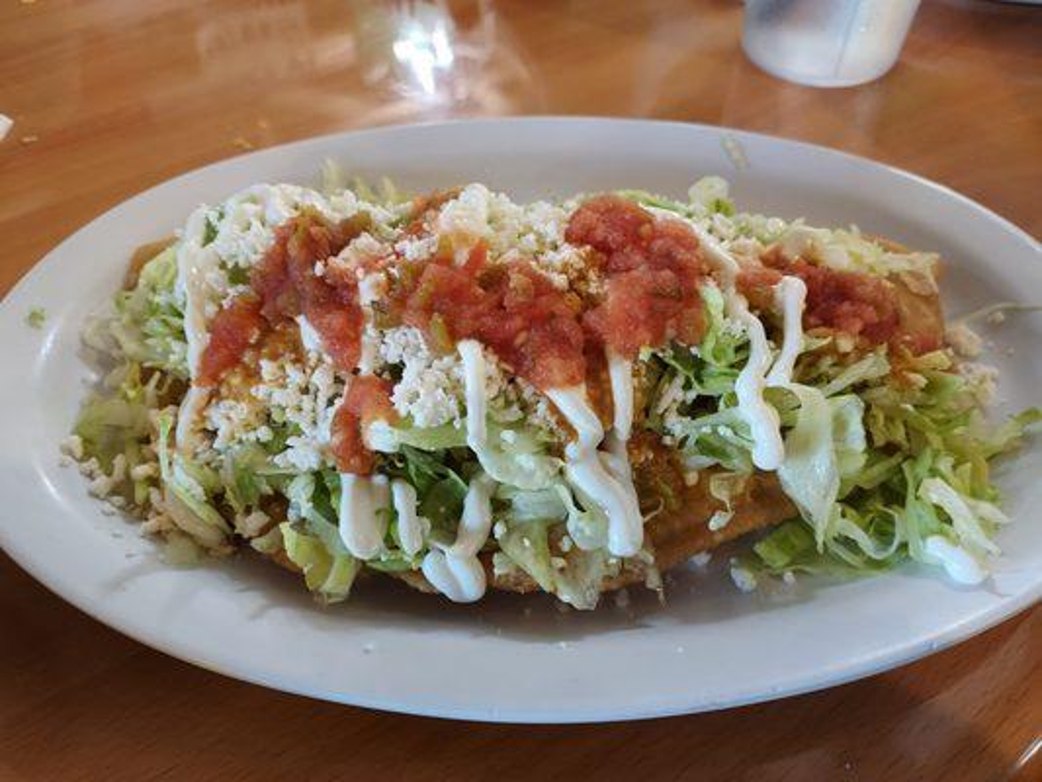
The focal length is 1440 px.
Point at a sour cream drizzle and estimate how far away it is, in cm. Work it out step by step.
Pixel: (755, 364)
Edge pixels: (698, 225), (775, 468)
Size in pixels = sqrt((775 - 698)^2 + (468 - 225)^2) = 255 px
Real size ≈ 6.5 cm
Depth = focal length * real size / size in pixels = 1440 * 6.5 / 255 = 36.7 cm
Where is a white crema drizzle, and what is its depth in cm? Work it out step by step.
Pixel: (194, 321)
Edge pixels: (190, 450), (196, 210)
Size in pixels = sqrt((196 - 190)^2 + (450 - 210)^2) = 240 px
Real size ≈ 6.5 cm
Depth = focal length * real size / size in pixels = 1440 * 6.5 / 240 = 39.0 cm
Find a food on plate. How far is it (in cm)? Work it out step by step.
Pixel: (542, 390)
Edge pixels: (112, 374), (1035, 413)
Size in pixels = sqrt((1035 - 112)^2 + (413 - 374)^2) = 924 px
Real size ≈ 24.2 cm
Depth = focal length * real size / size in pixels = 1440 * 24.2 / 924 = 37.7 cm
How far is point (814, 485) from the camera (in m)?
0.372
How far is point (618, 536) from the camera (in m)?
0.359
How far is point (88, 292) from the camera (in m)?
0.421
